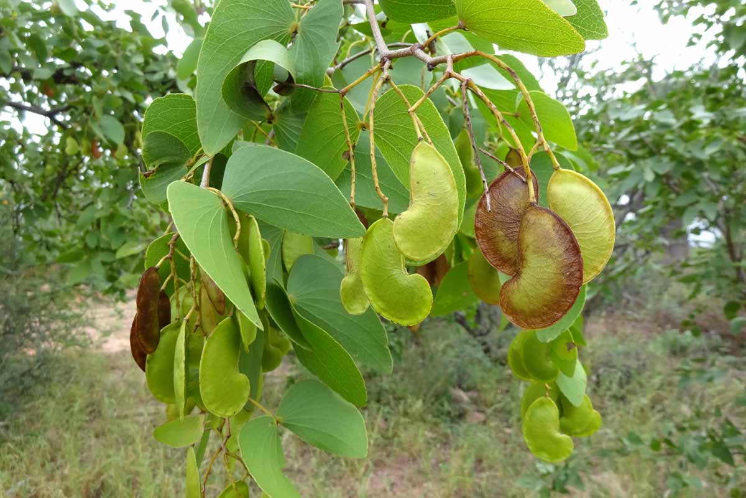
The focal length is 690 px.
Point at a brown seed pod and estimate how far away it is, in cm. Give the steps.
Location: (543, 272)
Edge pixels: (533, 328), (553, 212)
Size in pixels = √((553 − 533)² + (328 − 212)²) = 118 px
True size ≈ 4.2 cm
Depth = focal length × true size ÷ size in pixels = 690 × 4.2 ÷ 118 = 24.6 cm
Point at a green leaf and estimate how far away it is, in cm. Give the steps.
Location: (288, 193)
Edge pixels: (228, 164), (364, 231)
Size in pixels = √((364 − 228)² + (231 − 164)²) = 152 px
True size ≈ 6.7 cm
Depth = focal length × true size ÷ size in pixels = 690 × 6.7 ÷ 152 = 30.4 cm
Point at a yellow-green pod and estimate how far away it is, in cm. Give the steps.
Location: (428, 208)
Edge pixels: (421, 263), (433, 148)
Size in pixels = √((433 − 421)² + (263 − 148)²) = 116 px
True size ≈ 4.4 cm
Depth = focal length × true size ÷ size in pixels = 690 × 4.4 ÷ 116 = 26.2 cm
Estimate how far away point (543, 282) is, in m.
0.248
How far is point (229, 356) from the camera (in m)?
0.311
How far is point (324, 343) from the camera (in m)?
0.342
